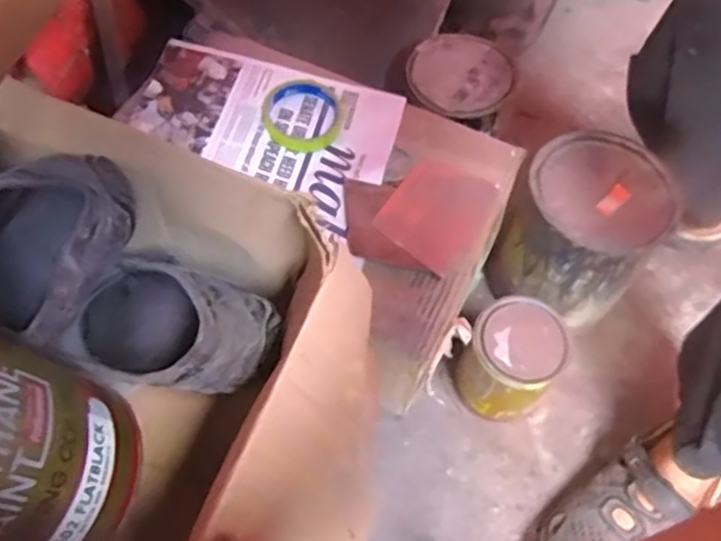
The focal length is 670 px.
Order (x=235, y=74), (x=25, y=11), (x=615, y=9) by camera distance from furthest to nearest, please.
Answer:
1. (x=615, y=9)
2. (x=235, y=74)
3. (x=25, y=11)

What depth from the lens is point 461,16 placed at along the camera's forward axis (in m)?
1.165

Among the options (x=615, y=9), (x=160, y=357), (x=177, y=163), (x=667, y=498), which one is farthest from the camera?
(x=615, y=9)

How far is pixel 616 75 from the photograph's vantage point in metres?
1.195

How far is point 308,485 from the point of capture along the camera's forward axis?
0.428 m

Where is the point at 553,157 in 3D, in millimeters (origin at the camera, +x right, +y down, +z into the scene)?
(213, -125, 732)

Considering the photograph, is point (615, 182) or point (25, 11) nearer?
point (25, 11)

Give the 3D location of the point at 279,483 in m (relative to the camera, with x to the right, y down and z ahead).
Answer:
(-0.049, 0.128, 0.403)

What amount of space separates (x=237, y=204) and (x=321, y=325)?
0.402ft

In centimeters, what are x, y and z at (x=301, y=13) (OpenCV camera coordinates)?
(-7.7, -33.9, 88.3)

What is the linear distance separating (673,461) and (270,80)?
0.606 meters

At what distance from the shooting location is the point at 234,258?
0.561 m

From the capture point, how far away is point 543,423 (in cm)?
78.6

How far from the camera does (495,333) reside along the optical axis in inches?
27.50

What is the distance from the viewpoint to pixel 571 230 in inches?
26.99

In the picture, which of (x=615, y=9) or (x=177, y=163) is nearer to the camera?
(x=177, y=163)

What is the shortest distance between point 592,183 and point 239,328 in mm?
446

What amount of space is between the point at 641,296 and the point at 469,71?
1.293 feet

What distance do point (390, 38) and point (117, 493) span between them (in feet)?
2.507

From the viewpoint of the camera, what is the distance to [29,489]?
16.52 inches

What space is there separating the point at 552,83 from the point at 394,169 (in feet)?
1.898

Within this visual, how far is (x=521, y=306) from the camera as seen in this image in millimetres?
709

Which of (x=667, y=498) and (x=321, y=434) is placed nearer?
(x=321, y=434)
